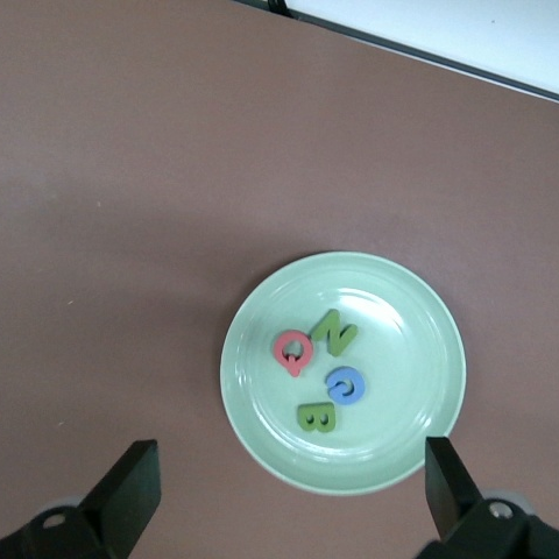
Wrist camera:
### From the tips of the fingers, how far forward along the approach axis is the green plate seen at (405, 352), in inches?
8.5 in

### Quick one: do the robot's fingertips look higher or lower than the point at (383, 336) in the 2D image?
lower

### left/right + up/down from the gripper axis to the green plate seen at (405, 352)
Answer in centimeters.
8.4 cm to the right, 2.5 cm down

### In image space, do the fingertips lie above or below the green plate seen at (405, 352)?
below

